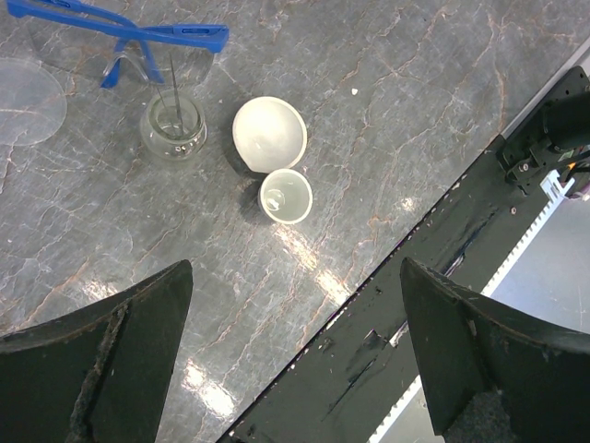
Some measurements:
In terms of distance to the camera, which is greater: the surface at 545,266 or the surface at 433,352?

The surface at 545,266.

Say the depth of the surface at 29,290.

26 centimeters.

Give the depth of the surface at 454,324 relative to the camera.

10 centimeters.

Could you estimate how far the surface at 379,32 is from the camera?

38 centimeters.

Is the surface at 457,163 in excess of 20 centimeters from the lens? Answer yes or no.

Yes.

